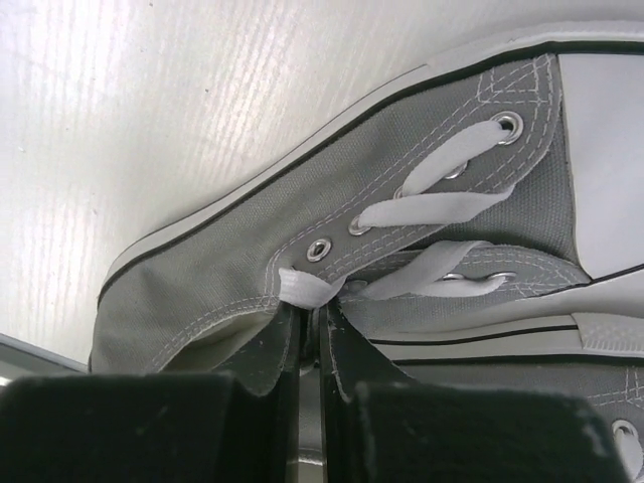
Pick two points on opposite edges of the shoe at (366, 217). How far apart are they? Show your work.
Actual size ≈ 22.5 cm
Edges: (99, 301), (634, 133)
Size in pixels = √((634 − 99)² + (301 − 133)²) = 561 px
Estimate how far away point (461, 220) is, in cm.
14.1
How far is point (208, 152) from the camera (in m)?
0.163
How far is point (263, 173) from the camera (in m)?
0.163
